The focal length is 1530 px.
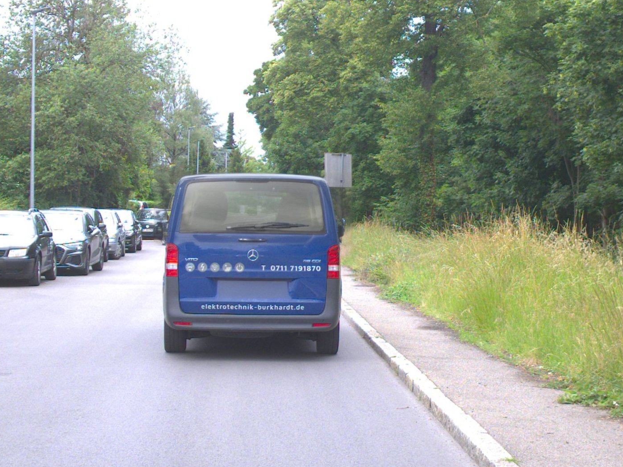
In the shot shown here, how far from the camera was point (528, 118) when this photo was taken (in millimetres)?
53322

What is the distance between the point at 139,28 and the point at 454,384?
5799 centimetres

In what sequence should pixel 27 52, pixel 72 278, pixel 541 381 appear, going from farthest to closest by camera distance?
pixel 27 52 → pixel 72 278 → pixel 541 381

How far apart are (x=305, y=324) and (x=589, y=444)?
221 inches

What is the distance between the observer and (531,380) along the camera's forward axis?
45.0 ft

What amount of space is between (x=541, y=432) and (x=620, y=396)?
169 cm

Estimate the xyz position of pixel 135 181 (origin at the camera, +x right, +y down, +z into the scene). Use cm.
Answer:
(-872, -258, 7578)

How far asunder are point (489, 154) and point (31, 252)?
3285cm

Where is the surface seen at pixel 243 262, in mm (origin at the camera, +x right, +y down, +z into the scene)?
(-670, 280, 15032)

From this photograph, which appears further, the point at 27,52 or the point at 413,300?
the point at 27,52

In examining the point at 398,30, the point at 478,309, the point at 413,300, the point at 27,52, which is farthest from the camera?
the point at 27,52

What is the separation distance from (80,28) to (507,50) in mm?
29664

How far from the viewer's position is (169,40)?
247 ft

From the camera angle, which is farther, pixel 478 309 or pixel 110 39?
pixel 110 39

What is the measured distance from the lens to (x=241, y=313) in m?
15.0

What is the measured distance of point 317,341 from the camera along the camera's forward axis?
15.9 meters

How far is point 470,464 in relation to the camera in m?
9.36

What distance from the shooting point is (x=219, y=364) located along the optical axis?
15425 mm

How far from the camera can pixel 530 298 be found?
19.1 meters

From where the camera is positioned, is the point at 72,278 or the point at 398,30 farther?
the point at 398,30

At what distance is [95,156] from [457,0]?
29707mm

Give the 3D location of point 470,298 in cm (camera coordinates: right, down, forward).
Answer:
(215, 88, 2071)

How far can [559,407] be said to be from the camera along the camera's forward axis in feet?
38.6
